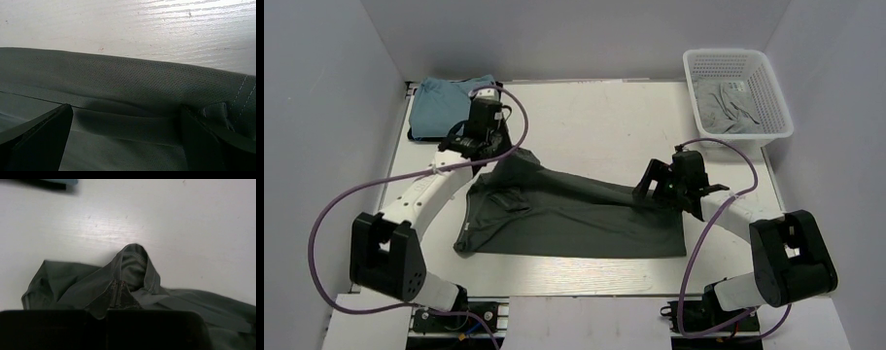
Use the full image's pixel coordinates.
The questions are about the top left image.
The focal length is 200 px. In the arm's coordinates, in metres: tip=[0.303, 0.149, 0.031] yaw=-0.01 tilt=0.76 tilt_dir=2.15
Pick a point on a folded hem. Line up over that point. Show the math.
Folded hem: pixel (139, 81)
Where the gripper would land: (135, 102)
Offset right in the image ≈ 0.003 m
Offset up in the image ≈ 0.018 m
Image right, in the arm's axes = (cos(yaw), sin(yaw)) = (cos(-0.01), sin(-0.01)) = (1.000, -0.010)
Image up, in the arm's axes = (-sin(yaw), cos(yaw)) = (0.010, 1.000)
Move = offset right × image right + offset up × image up = 0.003 × (1.000, -0.010) + 0.018 × (0.010, 1.000) = (0.003, 0.018) m
New position = tip + move = (0.303, 0.149) + (0.003, 0.018) = (0.306, 0.167) m
Length of the move = √(0.003² + 0.018²) = 0.018 m
Already lined up (within 0.02 m)? 0.018 < 0.02, so yes
